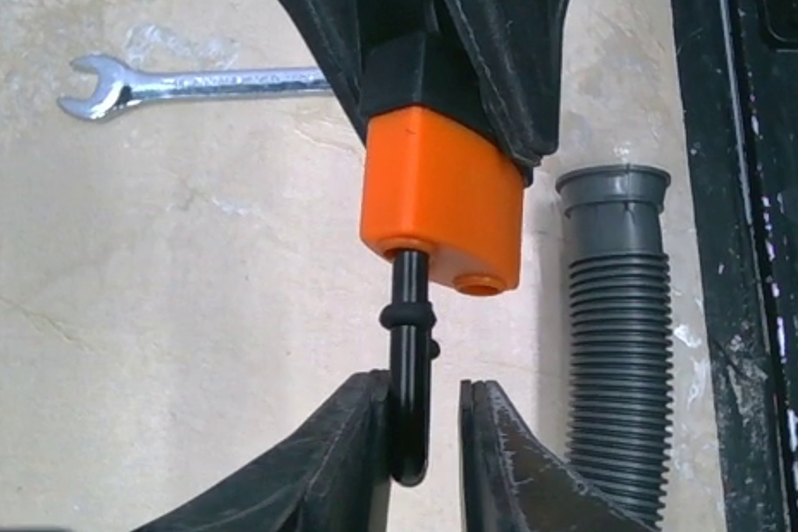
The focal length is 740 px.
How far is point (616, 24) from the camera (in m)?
0.408
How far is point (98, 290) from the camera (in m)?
0.350
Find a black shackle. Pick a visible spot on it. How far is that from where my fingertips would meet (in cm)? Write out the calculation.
Where the fingertips would meet: at (426, 393), depth ~ 14.8 cm
Black shackle: at (410, 372), depth ~ 13.6 cm
Ahead = object depth - fingertip depth = 13.6 - 14.8 = -1.2 cm
Right of the fingertips ~ -0.3 cm
Down from the fingertips ~ -0.6 cm
Total distance = sqrt(ahead**2 + right**2 + down**2) = sqrt((-1.2)**2 + (-0.3)**2 + (-0.6)**2) = 1.4 cm
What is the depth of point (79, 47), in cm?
37.8
